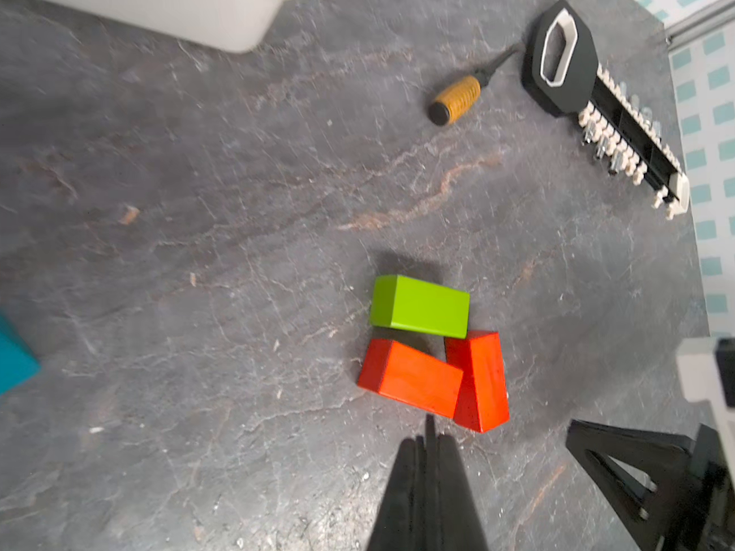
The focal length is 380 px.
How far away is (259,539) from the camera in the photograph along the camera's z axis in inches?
8.44

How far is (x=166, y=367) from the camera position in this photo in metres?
0.201

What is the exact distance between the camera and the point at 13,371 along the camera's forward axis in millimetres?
170

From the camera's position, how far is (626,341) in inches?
15.77

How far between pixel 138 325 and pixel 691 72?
0.868 metres

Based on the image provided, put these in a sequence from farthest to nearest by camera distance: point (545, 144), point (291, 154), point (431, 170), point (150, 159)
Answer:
point (545, 144) → point (431, 170) → point (291, 154) → point (150, 159)

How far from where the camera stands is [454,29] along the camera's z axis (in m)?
0.309

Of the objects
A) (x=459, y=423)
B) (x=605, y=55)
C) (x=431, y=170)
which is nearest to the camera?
(x=459, y=423)

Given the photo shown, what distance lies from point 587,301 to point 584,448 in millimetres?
152

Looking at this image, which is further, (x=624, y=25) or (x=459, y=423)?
(x=624, y=25)

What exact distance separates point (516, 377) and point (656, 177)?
0.302m

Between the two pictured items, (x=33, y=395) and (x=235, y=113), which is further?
(x=235, y=113)

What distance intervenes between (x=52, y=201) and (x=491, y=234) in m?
0.273

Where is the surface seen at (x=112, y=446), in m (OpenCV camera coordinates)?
(-0.110, 0.069, 0.190)

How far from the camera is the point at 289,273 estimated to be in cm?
23.0

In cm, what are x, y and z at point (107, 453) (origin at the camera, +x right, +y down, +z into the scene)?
(-11.1, 7.2, 18.9)

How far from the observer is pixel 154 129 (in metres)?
0.204

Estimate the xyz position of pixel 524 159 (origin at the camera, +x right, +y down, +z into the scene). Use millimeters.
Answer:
(151, -105, 340)

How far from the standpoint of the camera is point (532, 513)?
308 mm

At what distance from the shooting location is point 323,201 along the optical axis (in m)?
0.243

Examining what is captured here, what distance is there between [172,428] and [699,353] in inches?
11.29

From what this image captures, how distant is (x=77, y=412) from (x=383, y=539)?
17.2 centimetres

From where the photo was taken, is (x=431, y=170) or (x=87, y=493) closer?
(x=87, y=493)
